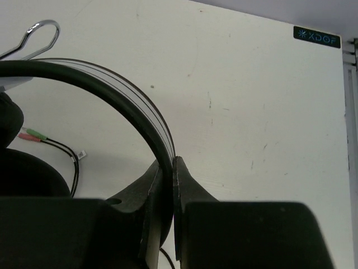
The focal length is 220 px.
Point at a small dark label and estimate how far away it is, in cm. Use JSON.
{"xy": [317, 36], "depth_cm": 47.9}
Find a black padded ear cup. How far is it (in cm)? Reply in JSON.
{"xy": [25, 179], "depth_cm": 15.8}
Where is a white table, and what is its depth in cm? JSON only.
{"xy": [252, 101], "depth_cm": 42.1}
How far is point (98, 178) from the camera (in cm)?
35.7
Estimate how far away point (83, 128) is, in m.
0.374
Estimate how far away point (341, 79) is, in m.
0.457
